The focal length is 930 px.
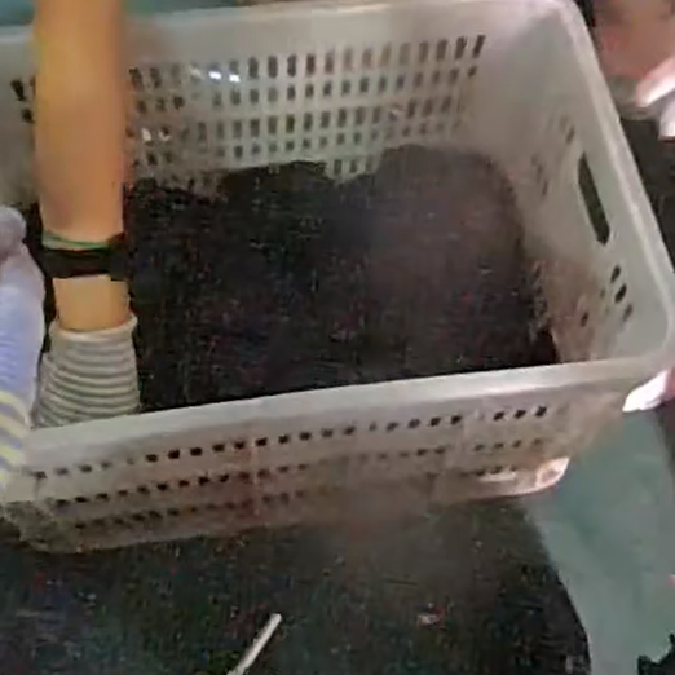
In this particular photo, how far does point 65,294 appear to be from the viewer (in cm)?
73.8

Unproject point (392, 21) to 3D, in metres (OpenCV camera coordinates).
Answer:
(0.047, -0.272, 0.810)

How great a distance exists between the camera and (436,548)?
846 mm

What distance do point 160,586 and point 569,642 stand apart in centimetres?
35.2

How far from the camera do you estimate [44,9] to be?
688 millimetres

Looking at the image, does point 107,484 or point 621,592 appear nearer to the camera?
point 107,484

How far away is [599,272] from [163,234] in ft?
1.377

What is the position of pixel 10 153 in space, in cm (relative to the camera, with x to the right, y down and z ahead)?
(-27.8, -15.7, 78.5)

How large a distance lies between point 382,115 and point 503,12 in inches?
6.28

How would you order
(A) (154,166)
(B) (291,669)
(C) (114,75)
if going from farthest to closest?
1. (A) (154,166)
2. (B) (291,669)
3. (C) (114,75)

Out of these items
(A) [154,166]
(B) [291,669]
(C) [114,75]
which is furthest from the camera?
(A) [154,166]

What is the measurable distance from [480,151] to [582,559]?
41.0 centimetres

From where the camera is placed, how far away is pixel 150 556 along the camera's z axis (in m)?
0.802

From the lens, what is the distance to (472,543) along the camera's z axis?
844 millimetres

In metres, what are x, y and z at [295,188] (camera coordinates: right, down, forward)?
(-0.044, -0.155, 0.967)

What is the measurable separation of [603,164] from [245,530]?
433 mm

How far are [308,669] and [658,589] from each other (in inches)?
13.22

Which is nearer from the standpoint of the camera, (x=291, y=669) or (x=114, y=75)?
(x=114, y=75)

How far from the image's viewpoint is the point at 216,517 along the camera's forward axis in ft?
2.712

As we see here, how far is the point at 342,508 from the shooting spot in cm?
85.4

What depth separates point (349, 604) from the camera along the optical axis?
83.3 centimetres

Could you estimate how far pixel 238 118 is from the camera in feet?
2.826
